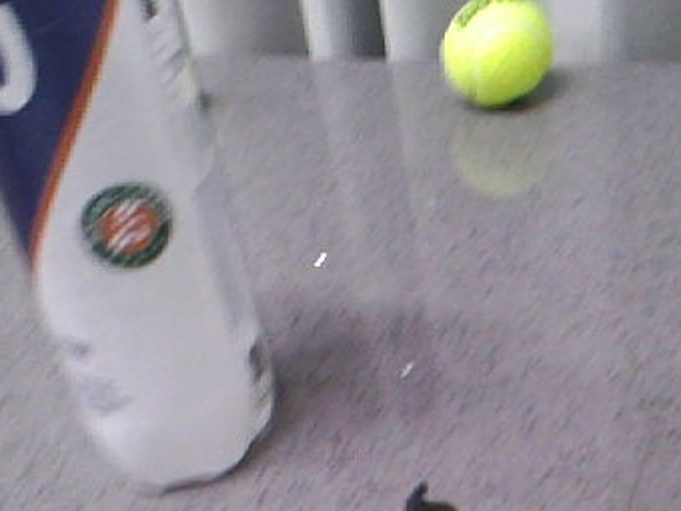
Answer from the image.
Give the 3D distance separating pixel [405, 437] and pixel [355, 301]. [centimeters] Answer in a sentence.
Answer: The segment joining pixel [405, 437] and pixel [355, 301] has a length of 10.4cm.
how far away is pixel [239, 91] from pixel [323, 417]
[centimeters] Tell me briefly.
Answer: Pixel [323, 417] and pixel [239, 91] are 38.7cm apart.
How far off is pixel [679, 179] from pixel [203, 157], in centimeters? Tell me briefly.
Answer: Measured in 3D, the distance from pixel [203, 157] to pixel [679, 179] is 29.8cm.
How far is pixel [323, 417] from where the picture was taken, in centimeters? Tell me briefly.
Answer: From the viewpoint of this photo, pixel [323, 417] is 40.1cm away.
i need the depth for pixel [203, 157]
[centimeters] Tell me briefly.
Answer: The picture puts pixel [203, 157] at a depth of 31.9cm.
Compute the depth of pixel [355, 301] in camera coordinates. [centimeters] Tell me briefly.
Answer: The distance between the lens and pixel [355, 301] is 47.1cm.
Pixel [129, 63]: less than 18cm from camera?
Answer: no
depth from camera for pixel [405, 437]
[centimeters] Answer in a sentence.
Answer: Relative to the camera, pixel [405, 437] sits at a depth of 38.1cm.
